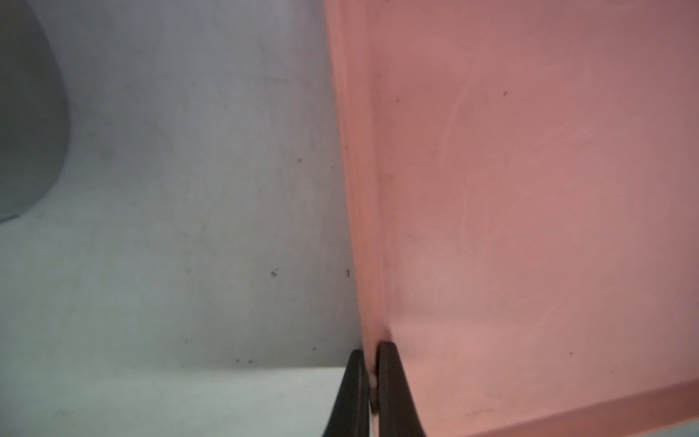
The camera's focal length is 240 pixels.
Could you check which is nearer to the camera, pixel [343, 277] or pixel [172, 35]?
pixel [172, 35]
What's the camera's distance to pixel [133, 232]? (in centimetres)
6.6 cm
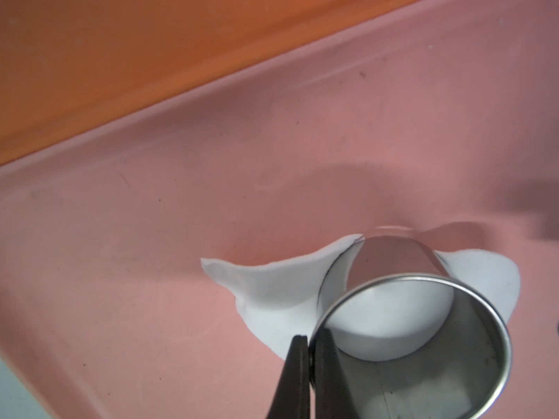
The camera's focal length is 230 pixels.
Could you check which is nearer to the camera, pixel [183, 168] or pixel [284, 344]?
pixel [183, 168]
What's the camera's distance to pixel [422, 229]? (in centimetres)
10.4 cm
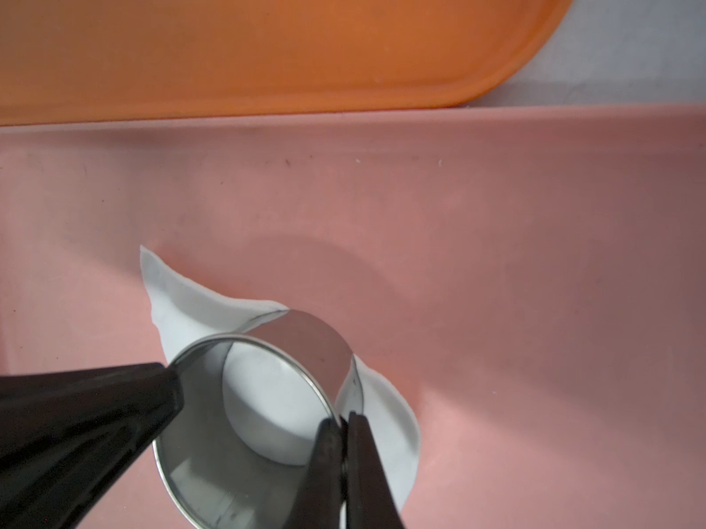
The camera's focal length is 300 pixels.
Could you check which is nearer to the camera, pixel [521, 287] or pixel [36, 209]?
pixel [521, 287]
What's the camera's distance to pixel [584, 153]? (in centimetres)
9.9 cm
